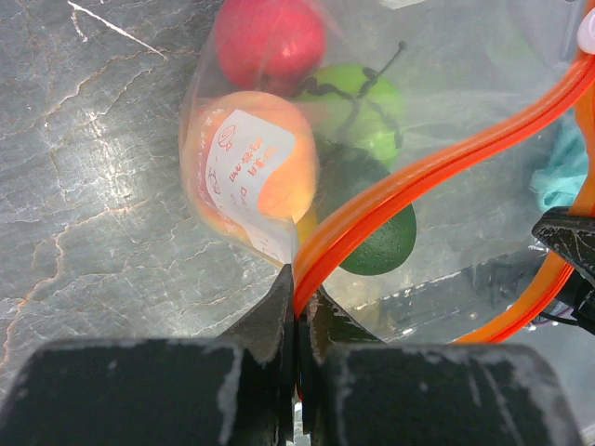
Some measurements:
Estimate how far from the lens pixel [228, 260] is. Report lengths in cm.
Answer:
About 35.4 centimeters.
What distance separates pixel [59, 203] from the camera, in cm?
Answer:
Around 28.9 centimeters.
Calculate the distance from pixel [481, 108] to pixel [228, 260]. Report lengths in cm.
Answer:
It's about 31.1 centimeters.
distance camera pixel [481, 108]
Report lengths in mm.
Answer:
Roughly 387 millimeters from the viewpoint.
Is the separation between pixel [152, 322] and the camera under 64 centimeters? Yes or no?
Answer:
Yes.
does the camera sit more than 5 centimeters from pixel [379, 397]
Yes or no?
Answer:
No.
